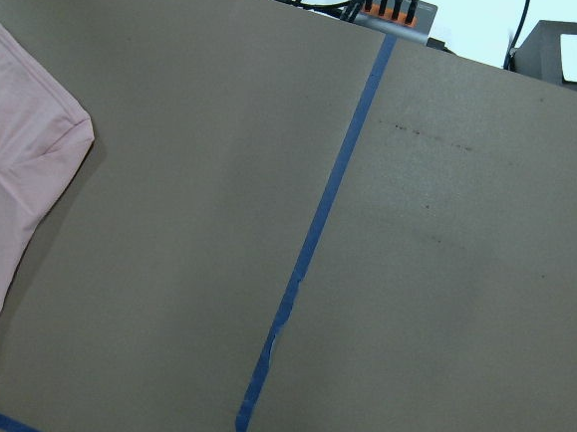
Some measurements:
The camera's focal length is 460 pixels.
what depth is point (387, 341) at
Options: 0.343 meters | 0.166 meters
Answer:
0.343 meters
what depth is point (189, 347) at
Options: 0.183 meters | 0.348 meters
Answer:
0.348 meters
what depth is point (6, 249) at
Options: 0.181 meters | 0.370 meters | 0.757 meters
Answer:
0.370 meters
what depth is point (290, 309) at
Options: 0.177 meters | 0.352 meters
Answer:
0.352 meters
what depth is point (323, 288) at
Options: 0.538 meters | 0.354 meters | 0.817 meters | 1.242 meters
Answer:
0.354 meters
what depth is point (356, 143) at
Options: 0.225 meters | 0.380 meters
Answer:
0.380 meters
